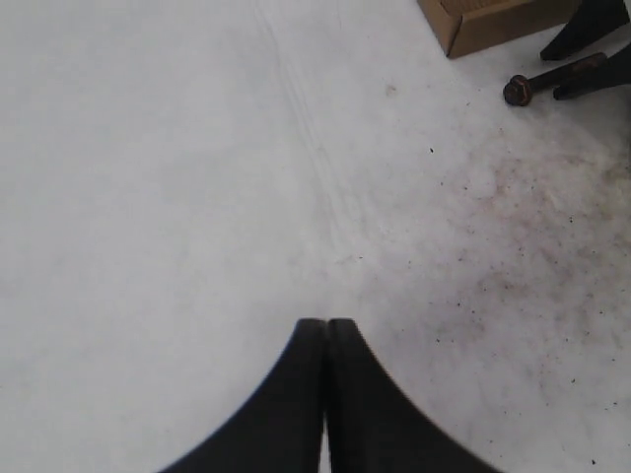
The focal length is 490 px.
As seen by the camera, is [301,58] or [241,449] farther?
[301,58]

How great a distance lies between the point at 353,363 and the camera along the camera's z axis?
92 mm

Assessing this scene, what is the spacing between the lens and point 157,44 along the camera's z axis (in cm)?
36.2

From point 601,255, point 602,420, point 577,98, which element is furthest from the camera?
point 577,98

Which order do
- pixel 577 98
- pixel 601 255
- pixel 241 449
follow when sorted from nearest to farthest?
pixel 241 449
pixel 601 255
pixel 577 98

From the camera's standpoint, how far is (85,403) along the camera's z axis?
275mm

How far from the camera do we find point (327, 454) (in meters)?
0.104

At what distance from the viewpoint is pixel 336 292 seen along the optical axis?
0.946ft

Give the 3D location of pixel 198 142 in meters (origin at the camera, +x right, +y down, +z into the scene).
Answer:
(-0.080, -0.050, 0.330)

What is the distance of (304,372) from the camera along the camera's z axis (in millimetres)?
88

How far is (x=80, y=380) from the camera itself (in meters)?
0.280

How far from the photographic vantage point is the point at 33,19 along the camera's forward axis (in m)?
0.378

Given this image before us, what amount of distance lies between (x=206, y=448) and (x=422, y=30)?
342mm

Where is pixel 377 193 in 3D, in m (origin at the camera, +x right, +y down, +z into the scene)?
(0.039, -0.014, 0.309)

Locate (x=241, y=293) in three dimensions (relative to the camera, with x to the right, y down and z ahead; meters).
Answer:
(-0.045, 0.047, 0.292)

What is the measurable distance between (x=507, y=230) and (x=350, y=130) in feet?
0.386

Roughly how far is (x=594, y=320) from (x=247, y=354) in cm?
19.5

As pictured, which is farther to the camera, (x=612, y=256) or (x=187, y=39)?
(x=187, y=39)

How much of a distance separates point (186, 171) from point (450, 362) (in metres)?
0.201

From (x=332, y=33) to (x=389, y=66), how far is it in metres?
0.050

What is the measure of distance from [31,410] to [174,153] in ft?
0.567

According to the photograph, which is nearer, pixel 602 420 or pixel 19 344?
pixel 602 420

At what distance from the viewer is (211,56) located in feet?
1.164
